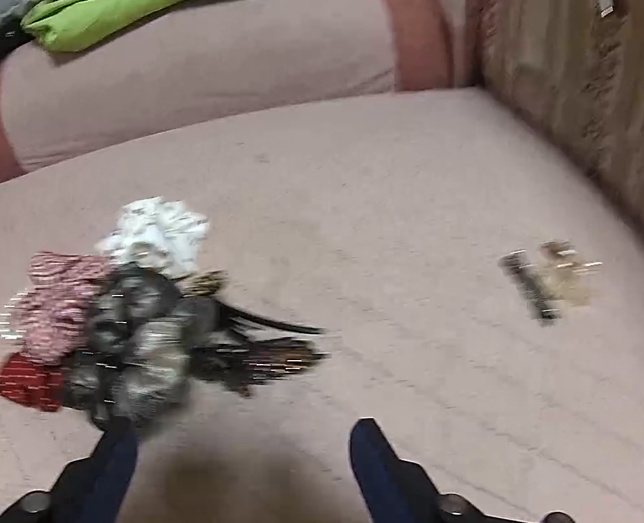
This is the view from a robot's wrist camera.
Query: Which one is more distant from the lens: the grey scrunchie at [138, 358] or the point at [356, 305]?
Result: The point at [356, 305]
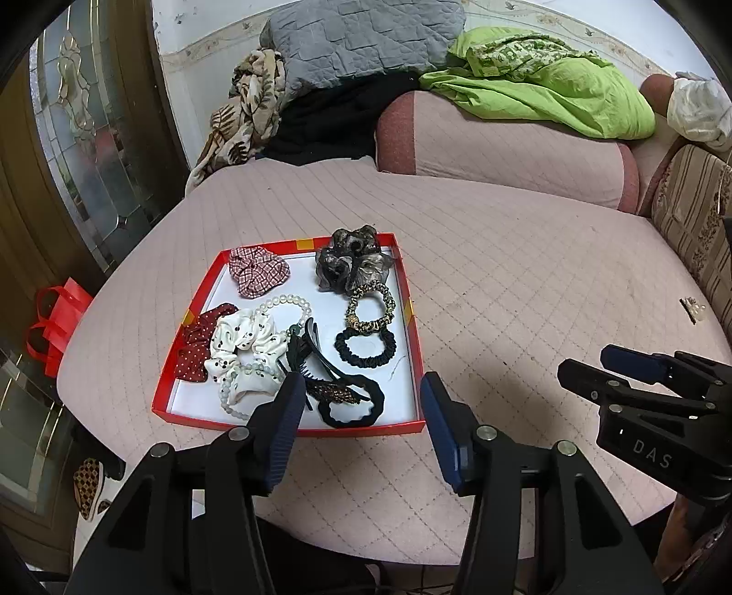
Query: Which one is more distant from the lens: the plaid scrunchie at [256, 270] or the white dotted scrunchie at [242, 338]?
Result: The plaid scrunchie
